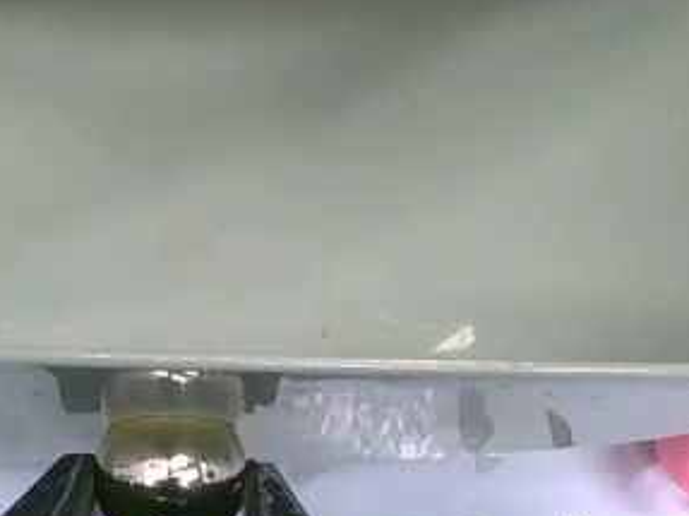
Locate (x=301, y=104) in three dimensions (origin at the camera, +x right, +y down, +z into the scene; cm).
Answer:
(-1.0, -3.3, 20.6)

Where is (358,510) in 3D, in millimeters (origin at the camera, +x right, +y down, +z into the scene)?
(3, 55, 204)

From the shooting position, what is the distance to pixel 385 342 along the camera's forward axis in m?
0.189

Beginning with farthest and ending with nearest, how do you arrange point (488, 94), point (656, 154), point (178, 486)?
point (488, 94) > point (656, 154) > point (178, 486)

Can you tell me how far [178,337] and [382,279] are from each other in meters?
0.043

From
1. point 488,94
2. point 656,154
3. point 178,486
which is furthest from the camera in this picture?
point 488,94

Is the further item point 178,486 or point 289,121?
point 289,121

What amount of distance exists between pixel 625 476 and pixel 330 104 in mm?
108

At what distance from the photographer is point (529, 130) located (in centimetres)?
19.7

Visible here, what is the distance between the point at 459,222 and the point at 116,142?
0.073 meters

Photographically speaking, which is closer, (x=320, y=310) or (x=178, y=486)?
(x=178, y=486)

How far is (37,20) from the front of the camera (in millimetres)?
198

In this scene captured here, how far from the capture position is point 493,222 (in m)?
0.195

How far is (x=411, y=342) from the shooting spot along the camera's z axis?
0.619 feet

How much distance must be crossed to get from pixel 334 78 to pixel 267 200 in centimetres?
3.1

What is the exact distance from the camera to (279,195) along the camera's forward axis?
0.660ft

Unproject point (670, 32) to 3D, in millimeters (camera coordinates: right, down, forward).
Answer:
(58, -41, 182)

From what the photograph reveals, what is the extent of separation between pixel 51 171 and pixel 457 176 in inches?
3.32

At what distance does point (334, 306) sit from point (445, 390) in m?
0.075

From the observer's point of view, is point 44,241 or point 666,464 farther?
point 666,464

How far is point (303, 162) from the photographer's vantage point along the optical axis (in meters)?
0.204

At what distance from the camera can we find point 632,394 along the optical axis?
0.125 m

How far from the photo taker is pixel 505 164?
19.8 cm
